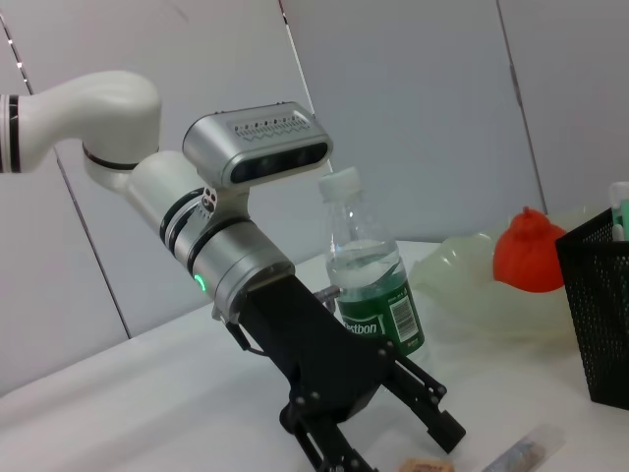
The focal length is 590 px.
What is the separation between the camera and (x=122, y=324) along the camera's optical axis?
879mm

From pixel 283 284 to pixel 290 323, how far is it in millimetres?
36

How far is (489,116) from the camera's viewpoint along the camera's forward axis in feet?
2.36

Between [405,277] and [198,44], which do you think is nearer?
[405,277]

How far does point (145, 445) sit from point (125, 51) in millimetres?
565

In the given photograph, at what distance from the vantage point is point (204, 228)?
0.41 m

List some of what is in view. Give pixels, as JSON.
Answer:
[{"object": "eraser", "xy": [425, 464]}]

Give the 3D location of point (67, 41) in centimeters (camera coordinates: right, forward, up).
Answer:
(-34.3, 81.2, 26.4)

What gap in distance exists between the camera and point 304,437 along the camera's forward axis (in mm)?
328

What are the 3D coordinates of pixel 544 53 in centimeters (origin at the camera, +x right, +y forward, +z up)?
(23.6, 63.4, 19.4)

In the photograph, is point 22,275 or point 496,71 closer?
point 496,71

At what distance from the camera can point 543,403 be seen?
39.7 cm

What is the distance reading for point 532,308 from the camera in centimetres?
47.8

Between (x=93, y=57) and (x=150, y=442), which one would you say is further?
(x=93, y=57)

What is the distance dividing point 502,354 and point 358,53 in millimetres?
539

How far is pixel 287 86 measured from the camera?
0.98m

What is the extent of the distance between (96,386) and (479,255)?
470mm

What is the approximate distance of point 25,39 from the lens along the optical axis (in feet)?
2.58
